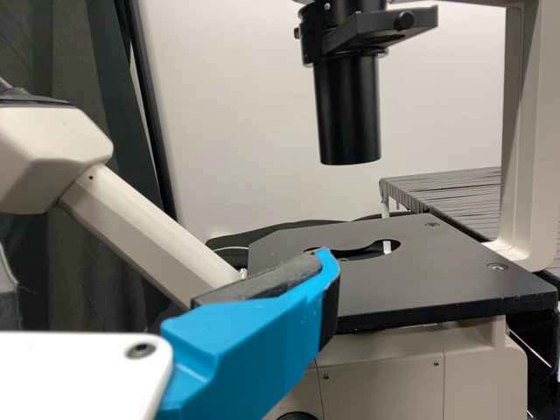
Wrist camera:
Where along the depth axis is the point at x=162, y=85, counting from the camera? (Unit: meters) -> Its depth is about 1.106 meters.
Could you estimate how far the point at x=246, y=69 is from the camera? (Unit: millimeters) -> The point at x=246, y=69 sits about 1081 millimeters away.
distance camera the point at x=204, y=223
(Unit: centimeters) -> It's roughly 119.0 centimeters from the lens.
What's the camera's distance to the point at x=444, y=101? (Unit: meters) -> Maybe 1.070 meters.
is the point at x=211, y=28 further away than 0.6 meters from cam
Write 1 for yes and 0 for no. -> 1
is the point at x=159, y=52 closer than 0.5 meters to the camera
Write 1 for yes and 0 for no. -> 0
